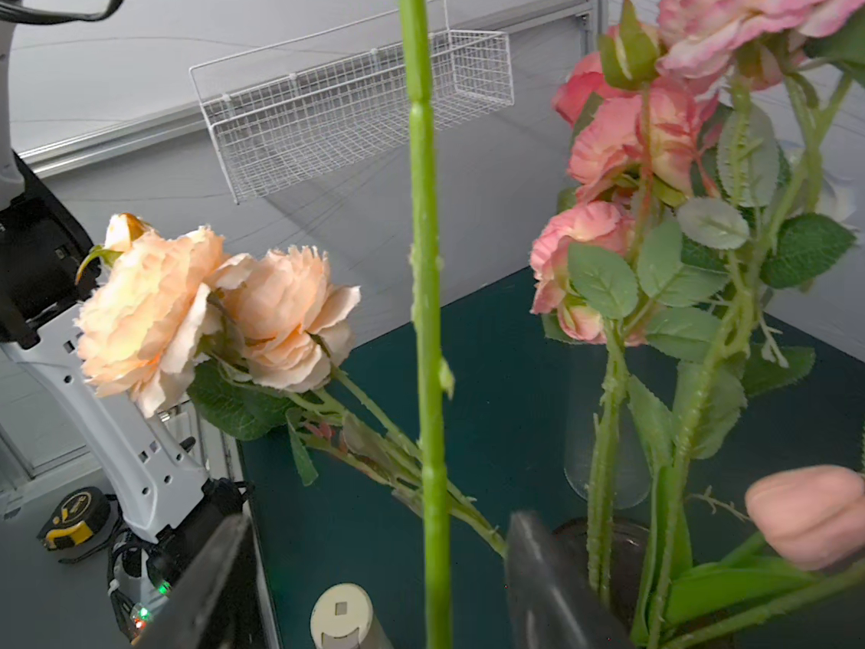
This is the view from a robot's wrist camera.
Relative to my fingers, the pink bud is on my right.
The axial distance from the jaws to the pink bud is 7.4 centimeters.
